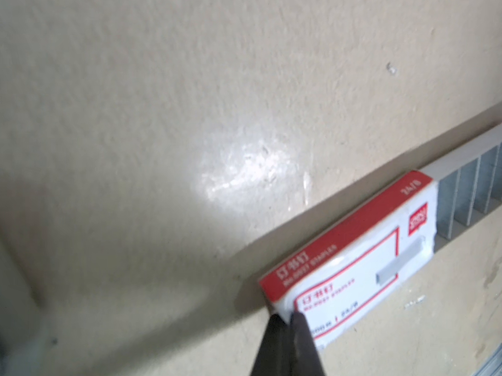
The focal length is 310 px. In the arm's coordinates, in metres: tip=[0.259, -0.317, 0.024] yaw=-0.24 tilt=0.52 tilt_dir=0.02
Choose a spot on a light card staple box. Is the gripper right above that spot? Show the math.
Light card staple box: pixel (345, 270)
Going straight down, the gripper lands at: (267, 304)
Error right in the image: about 0.021 m
Error up in the image: about 0.014 m
Image right, in the arm's axes = (cos(yaw), sin(yaw)) = (cos(-0.24), sin(-0.24)) = (0.971, -0.238)
Image up, in the arm's axes = (-sin(yaw), cos(yaw)) = (0.238, 0.971)
Move = error right * image right + error up * image up = 0.021 * (0.971, -0.238) + 0.014 * (0.238, 0.971) = (0.024, 0.009) m
Target = tip + move = (0.259, -0.317) + (0.024, 0.009) = (0.283, -0.308) m
Distance to move = sqrt(0.024^2 + 0.009^2) = 0.026 m
Lined up (within 0.02 m)? 0.026 >= 0.02, so no
